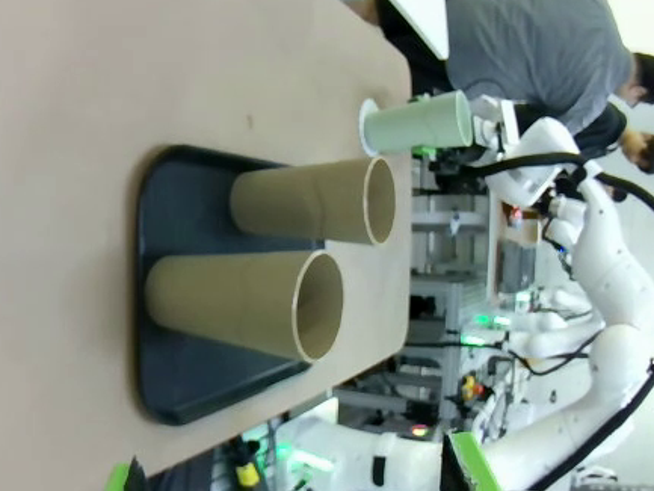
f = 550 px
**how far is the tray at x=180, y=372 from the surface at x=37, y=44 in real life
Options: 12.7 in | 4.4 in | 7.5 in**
12.7 in

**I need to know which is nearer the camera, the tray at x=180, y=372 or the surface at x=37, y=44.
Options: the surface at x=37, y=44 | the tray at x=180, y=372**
the surface at x=37, y=44

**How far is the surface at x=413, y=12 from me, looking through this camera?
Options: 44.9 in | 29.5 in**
44.9 in

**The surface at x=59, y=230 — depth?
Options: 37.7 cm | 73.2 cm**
37.7 cm

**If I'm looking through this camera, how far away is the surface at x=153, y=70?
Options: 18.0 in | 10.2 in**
18.0 in

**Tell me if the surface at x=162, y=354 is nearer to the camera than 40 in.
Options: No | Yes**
Yes

